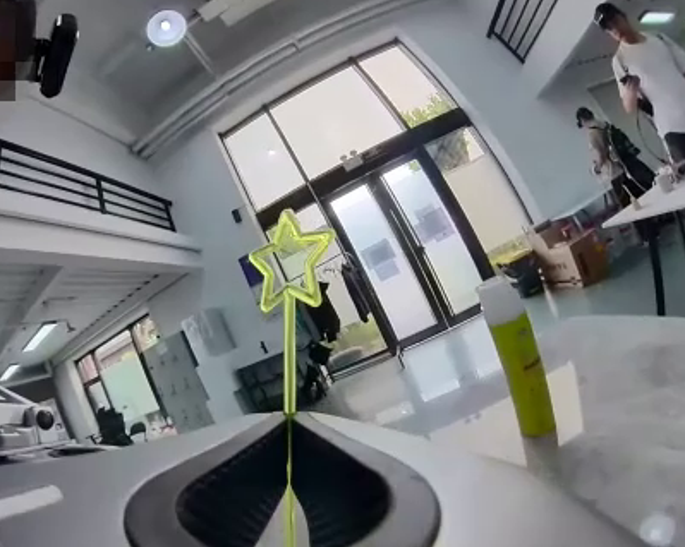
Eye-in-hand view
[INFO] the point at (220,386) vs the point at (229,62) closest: The point at (220,386).
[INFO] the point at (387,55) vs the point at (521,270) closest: The point at (521,270).
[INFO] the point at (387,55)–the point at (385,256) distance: 3.53 meters.
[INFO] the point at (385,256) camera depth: 3.59 meters.
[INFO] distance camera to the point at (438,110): 3.68 meters.
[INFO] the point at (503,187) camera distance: 3.52 meters.
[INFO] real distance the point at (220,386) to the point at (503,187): 4.81 meters.
